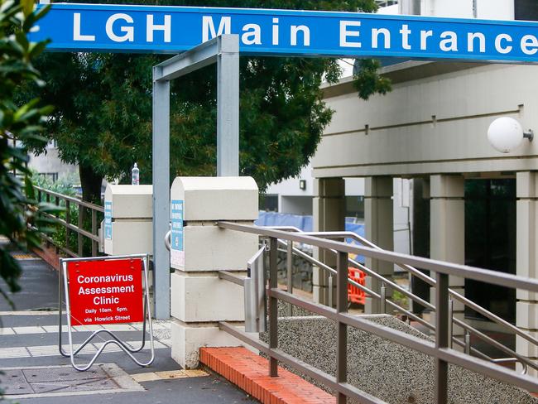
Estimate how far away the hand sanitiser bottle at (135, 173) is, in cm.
1266.4
